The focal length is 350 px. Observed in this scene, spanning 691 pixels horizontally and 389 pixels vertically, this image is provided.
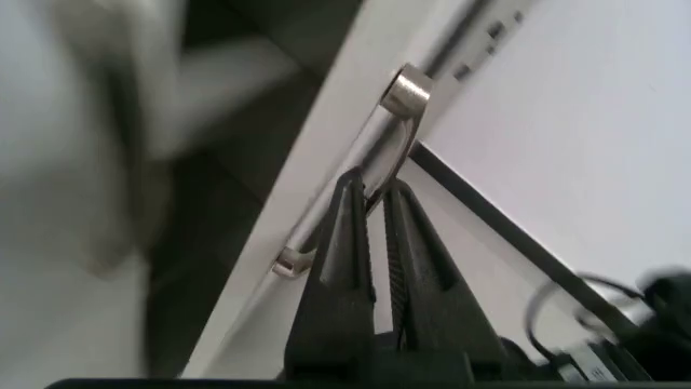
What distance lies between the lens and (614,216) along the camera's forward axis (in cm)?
109.9

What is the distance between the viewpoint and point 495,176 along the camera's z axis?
105.0 centimetres

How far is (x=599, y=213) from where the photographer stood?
3.624ft
